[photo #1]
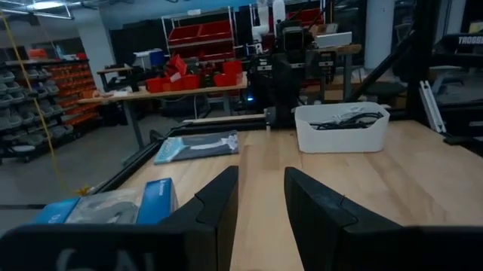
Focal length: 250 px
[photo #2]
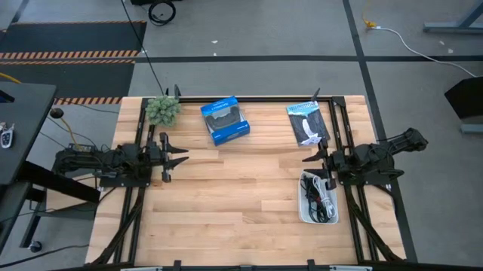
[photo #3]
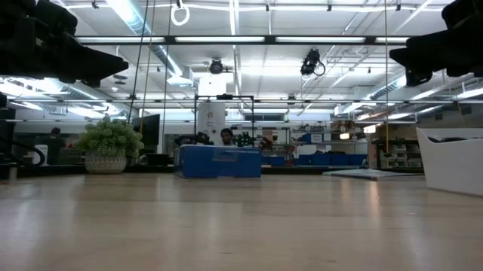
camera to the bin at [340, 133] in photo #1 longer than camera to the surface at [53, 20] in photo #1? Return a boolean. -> false
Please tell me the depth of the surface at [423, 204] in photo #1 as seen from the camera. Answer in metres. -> 0.36
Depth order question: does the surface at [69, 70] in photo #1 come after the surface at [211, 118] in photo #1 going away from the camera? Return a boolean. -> true
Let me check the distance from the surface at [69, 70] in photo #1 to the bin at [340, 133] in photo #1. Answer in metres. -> 5.80
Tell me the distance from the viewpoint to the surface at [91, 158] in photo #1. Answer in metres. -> 3.51
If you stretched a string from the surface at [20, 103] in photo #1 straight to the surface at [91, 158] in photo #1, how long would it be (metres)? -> 1.49
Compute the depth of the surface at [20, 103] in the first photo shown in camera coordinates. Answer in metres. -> 3.72
